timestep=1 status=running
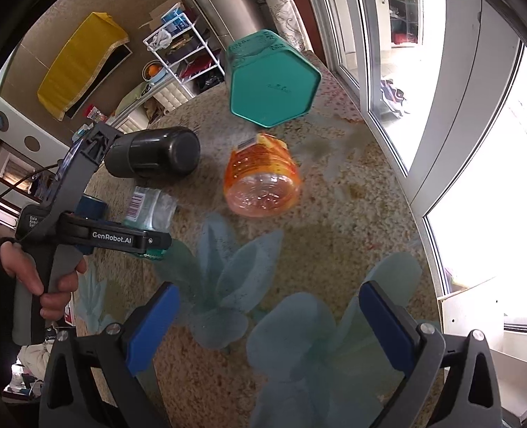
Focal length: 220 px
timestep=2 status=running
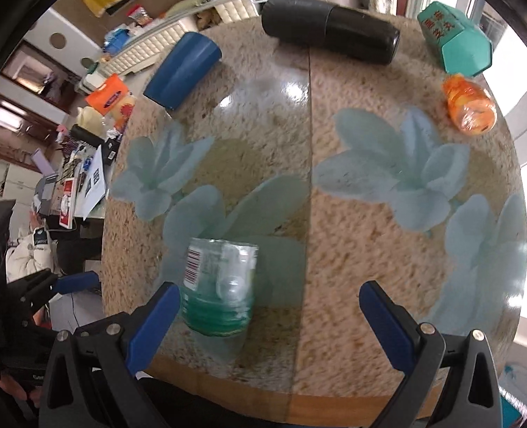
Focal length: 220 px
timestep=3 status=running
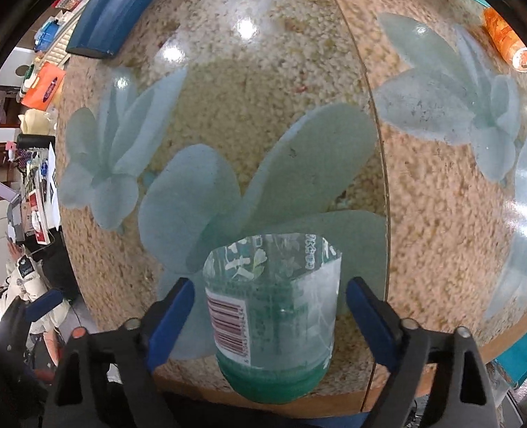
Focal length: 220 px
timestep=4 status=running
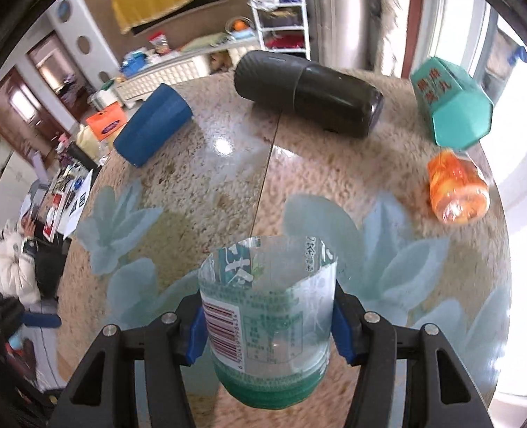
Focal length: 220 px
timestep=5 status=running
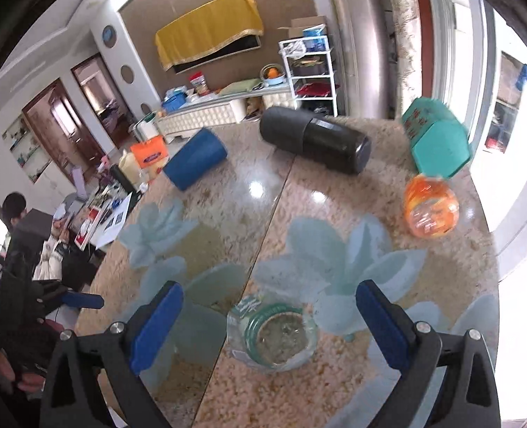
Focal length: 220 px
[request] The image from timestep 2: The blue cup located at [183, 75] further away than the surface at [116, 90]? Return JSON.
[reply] {"estimate": false}
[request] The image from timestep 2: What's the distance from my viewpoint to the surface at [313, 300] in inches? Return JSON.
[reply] {"estimate_in": 7.4}
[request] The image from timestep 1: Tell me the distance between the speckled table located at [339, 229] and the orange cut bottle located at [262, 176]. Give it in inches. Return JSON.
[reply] {"estimate_in": 3.3}
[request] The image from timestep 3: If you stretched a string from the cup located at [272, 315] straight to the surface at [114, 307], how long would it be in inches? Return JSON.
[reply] {"estimate_in": 8.1}
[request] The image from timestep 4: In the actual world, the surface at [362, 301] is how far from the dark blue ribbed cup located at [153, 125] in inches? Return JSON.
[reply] {"estimate_in": 12.6}
